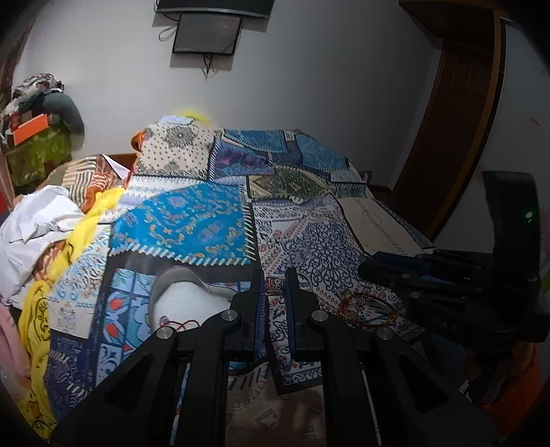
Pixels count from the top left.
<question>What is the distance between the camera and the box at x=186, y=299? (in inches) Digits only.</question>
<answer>7.7</answer>
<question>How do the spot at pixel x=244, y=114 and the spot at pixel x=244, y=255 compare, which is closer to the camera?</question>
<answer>spot at pixel x=244, y=255</answer>
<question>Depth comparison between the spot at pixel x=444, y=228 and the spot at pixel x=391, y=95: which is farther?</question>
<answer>spot at pixel x=391, y=95</answer>
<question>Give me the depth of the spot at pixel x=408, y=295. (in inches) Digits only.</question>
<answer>4.5</answer>
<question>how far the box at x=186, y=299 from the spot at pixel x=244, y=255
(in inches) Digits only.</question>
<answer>4.5</answer>
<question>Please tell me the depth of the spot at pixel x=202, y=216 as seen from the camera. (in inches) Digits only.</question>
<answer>12.6</answer>
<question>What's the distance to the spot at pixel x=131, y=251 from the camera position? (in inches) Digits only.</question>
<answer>9.0</answer>
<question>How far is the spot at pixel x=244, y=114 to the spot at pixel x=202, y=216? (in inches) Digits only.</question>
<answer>50.4</answer>
